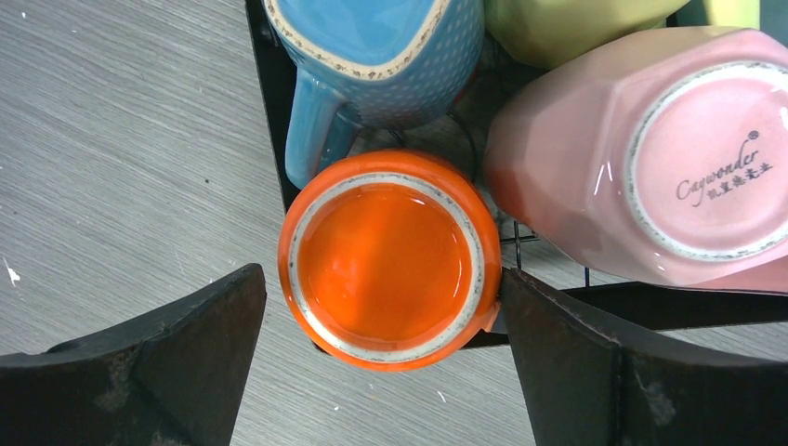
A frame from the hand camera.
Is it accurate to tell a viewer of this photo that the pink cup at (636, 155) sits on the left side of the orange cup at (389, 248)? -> No
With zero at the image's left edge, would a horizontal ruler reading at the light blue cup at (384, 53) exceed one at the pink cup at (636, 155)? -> No
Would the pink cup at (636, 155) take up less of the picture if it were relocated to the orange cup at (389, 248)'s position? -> Yes
